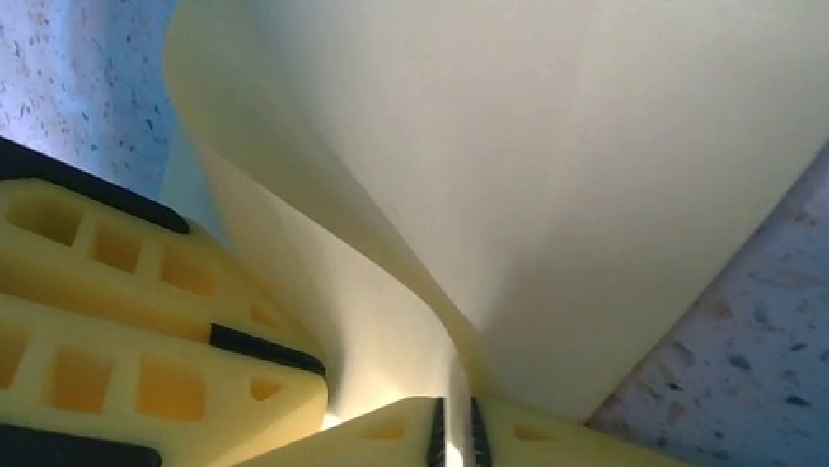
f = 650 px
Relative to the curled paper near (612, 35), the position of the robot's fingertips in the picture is lower.
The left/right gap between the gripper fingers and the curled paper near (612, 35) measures 1.6 cm right.
